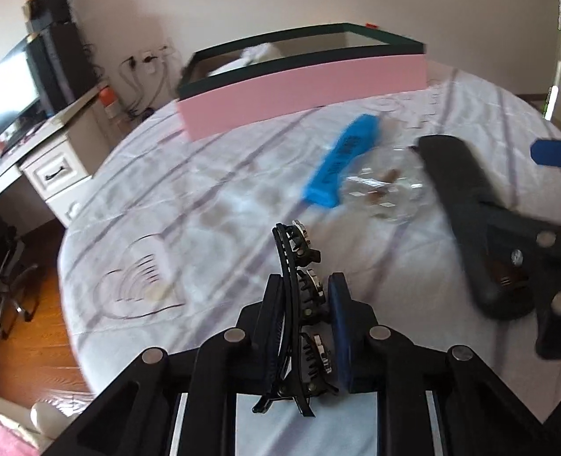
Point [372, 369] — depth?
Roughly 0.064 m.

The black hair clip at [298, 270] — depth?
Roughly 0.121 m.

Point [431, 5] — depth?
Roughly 1.015 m.

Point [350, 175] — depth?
Roughly 0.154 m.

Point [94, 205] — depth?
Roughly 0.213 m.

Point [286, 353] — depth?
Roughly 0.094 m.

